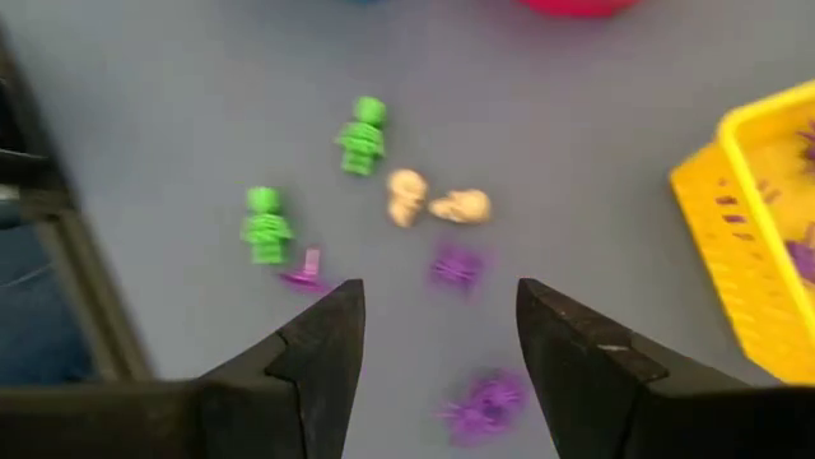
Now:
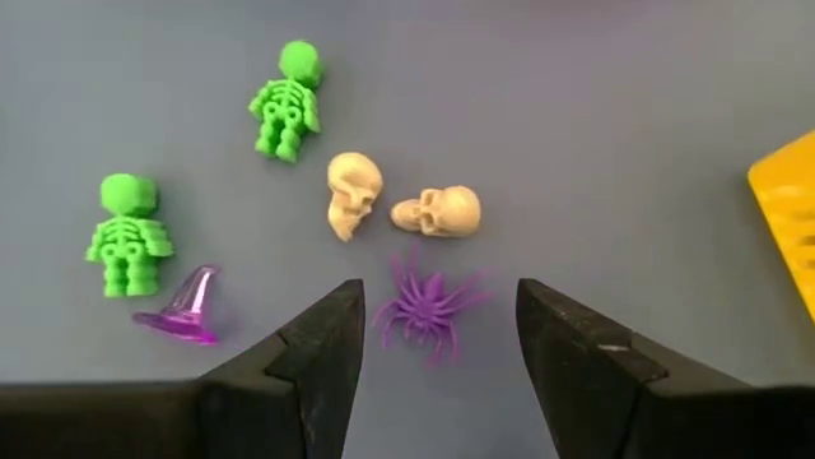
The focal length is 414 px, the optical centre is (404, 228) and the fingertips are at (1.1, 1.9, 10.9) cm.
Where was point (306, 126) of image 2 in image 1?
[376, 153]
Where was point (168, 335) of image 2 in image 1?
[297, 287]
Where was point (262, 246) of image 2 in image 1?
[351, 231]
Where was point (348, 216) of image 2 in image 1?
[406, 211]
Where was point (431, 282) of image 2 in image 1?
[459, 253]
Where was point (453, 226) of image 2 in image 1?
[472, 216]
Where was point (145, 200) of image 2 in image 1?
[275, 203]
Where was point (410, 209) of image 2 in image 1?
[441, 205]
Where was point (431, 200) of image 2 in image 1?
[455, 199]
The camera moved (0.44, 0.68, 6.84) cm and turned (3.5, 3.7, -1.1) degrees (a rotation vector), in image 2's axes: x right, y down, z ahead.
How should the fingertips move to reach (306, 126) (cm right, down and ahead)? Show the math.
Same point in image 1: (376, 153)
Lens distortion: small
Without the rotation = (376, 153) rotated by (-3.5, -3.7, 1.1) degrees = (351, 178)
Shift in y = 178 − 126 = 52 px
Pixels from centre = 178 − 228 = -50 px
Depth = (focal length × move down − pixels from centre × move ahead) / shift = (414 × 0.68 − (-50) × 6.84) / 52 = (281.52 − (-342)) / 52 = 623.52 / 52 = 12.0 cm
Right of the camera = (x − centre x) × depth / focal length = (306 − 404) × 12.0 / 414 = -2.8 cm
Down from the camera = (y − centre y) × depth / focal length = (126 − 228) × 12.0 / 414 = -3.0 cm
Offset = (right, down, depth) − fingertips = (-2.8, -3.0, 12.0) − (1.1, 1.9, 10.9) = (-3.9, -4.9, 1.1) cm
Would closing now pinch that exact spot? no
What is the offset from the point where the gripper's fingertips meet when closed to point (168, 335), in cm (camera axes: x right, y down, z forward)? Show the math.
Same point in image 1: (297, 287)
Lens distortion: small
Without the rotation = (297, 287) rotated by (-3.5, -3.7, 1.1) degrees = (265, 312)
Shift in x = 265 − 168 = 97 px
Pixels from centre = 265 − 404 = -139 px
Depth = (focal length × move right − pixels from centre × move ahead) / shift = (414 × 0.44 − (-139) × 6.84) / 97 = (182.16 − (-950.76)) / 97 = 1132.92 / 97 = 11.7 cm
Right of the camera = (x − centre x) × depth / focal length = (168 − 404) × 11.7 / 414 = -6.7 cm
Down from the camera = (y − centre y) × depth / focal length = (335 − 228) × 11.7 / 414 = 3.0 cm
Offset = (right, down, depth) − fingertips = (-6.7, 3.0, 11.7) − (1.1, 1.9, 10.9) = (-7.8, 1.1, 0.8) cm
Would closing now pinch that exact spot? no
